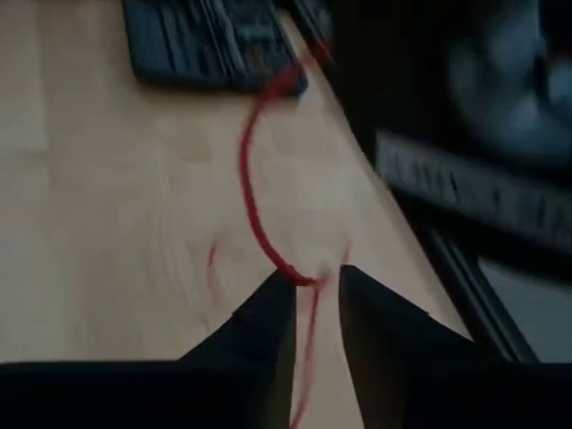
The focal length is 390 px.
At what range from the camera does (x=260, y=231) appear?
31.7 centimetres

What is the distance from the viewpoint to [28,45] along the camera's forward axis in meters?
0.346

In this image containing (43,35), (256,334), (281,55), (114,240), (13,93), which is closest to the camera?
(256,334)

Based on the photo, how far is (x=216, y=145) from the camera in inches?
14.00

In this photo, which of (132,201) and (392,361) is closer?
(392,361)

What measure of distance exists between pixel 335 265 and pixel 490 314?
0.139 metres

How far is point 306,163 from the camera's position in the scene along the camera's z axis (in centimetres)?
38.3

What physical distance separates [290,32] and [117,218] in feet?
1.136

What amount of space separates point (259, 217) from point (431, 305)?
169mm

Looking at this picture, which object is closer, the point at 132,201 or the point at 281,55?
the point at 132,201

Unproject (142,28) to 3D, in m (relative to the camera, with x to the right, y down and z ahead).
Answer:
(-0.144, -0.187, 0.383)

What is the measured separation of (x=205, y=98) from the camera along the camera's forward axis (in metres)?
0.384

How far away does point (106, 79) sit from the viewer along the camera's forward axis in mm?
355

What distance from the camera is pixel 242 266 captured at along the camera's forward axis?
297mm

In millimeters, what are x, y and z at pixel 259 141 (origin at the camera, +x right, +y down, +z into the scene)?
(-26, -71, 377)

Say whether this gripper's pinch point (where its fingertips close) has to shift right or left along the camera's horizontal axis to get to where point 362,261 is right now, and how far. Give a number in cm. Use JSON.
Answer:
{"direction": "right", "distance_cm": 5.8}

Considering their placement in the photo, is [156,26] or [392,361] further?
[156,26]

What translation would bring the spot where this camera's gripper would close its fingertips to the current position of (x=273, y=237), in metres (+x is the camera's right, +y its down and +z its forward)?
(-0.019, 0.000, 0.212)

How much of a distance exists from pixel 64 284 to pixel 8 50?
23.4 cm

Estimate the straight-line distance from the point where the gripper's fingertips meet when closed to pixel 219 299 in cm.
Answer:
18.2

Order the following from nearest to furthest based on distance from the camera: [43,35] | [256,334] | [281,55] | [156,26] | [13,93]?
1. [256,334]
2. [13,93]
3. [43,35]
4. [156,26]
5. [281,55]

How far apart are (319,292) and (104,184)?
0.618 ft

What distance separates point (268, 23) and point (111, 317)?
14.59 inches

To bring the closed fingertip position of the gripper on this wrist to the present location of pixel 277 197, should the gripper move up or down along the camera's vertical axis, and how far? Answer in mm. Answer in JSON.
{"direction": "up", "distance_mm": 34}

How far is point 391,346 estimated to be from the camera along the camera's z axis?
2.67 inches

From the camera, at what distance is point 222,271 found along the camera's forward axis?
0.950 ft

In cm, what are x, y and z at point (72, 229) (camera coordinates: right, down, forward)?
(-15.1, 1.1, 26.8)
